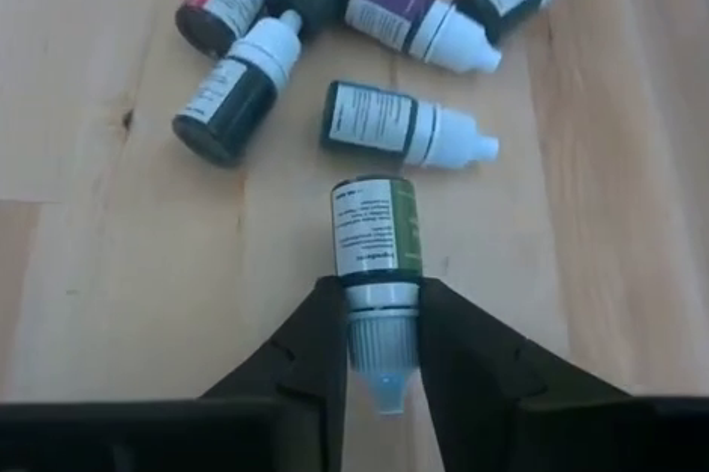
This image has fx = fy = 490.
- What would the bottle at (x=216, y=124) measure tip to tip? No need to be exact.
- 0.05 m
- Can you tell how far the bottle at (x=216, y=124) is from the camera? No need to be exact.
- 0.12 m
